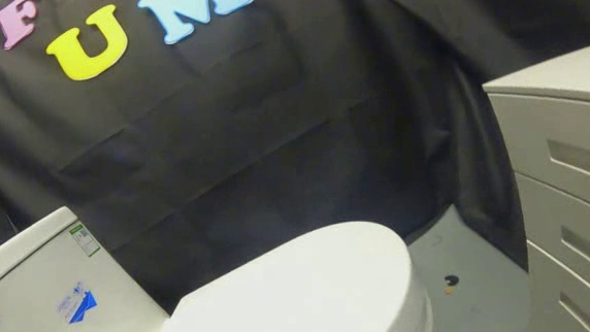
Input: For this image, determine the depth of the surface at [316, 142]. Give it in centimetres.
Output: 108.4 cm.
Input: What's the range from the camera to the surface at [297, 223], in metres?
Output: 1.094 m.
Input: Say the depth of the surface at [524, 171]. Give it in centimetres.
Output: 33.5 cm.
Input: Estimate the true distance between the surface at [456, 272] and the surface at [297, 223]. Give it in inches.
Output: 21.0 in.
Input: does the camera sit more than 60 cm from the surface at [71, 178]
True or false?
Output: True.
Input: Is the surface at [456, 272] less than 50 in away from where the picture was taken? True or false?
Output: True.
